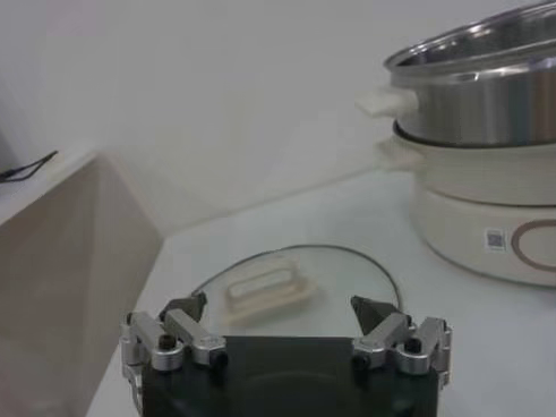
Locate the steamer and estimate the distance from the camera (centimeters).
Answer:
(513, 103), 27.7 centimeters

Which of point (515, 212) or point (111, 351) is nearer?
point (515, 212)

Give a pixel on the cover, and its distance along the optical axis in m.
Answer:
[270,294], 0.398 m

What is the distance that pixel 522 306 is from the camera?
0.341m

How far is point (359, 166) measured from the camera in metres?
0.712

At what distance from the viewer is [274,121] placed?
67.6 cm

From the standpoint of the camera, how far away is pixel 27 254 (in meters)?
0.763

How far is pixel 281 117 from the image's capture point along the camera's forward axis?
0.674m

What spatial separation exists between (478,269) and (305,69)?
42.9 centimetres

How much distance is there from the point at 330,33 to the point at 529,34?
28.3 cm

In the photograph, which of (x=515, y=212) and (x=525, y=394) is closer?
(x=525, y=394)

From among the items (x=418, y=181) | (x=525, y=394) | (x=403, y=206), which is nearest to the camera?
(x=525, y=394)

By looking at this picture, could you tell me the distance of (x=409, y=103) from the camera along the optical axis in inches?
13.85

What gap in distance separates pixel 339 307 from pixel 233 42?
46.4 centimetres

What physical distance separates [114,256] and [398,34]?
687 millimetres

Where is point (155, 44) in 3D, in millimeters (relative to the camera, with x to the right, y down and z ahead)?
(-207, -276, 621)

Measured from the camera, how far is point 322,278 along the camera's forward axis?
1.508 ft

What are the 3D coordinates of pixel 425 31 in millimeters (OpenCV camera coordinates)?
(243, -292, 620)

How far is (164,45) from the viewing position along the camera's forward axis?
2.041 feet
